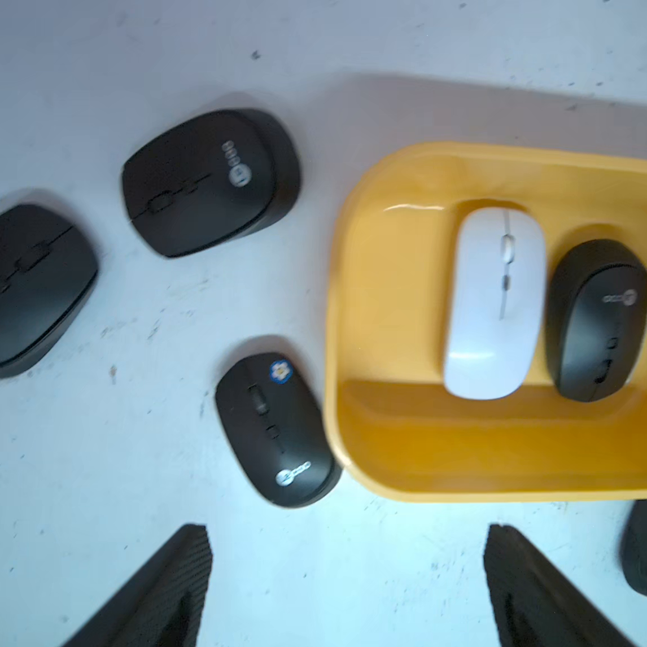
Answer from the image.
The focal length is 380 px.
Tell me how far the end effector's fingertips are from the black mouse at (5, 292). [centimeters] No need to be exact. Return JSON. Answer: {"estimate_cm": 21}
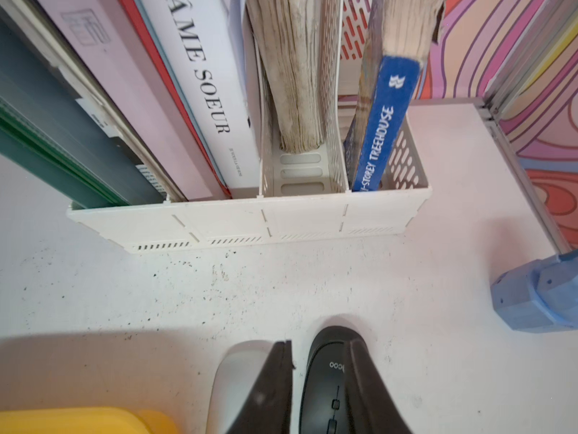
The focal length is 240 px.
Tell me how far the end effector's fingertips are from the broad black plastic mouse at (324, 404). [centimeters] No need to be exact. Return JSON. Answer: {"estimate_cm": 16}
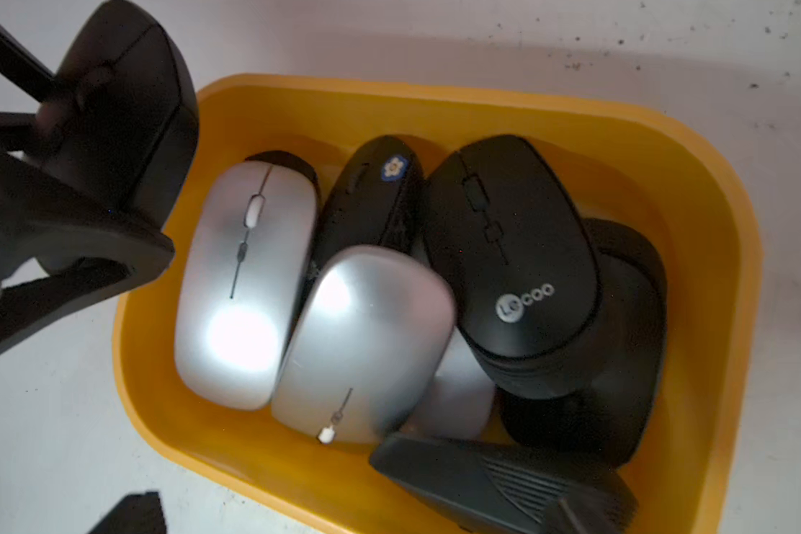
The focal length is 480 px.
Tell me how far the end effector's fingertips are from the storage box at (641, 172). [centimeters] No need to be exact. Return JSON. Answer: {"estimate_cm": 16}
